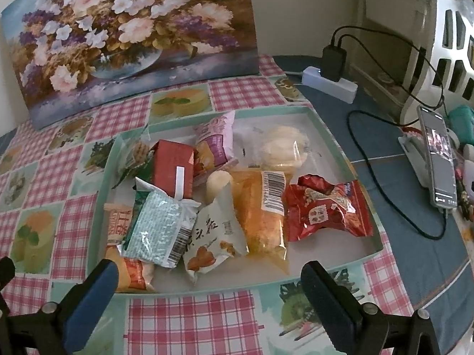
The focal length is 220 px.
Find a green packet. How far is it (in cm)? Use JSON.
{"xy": [163, 221], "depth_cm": 18.2}
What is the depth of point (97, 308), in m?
0.077
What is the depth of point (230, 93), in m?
0.376
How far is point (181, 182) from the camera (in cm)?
21.9
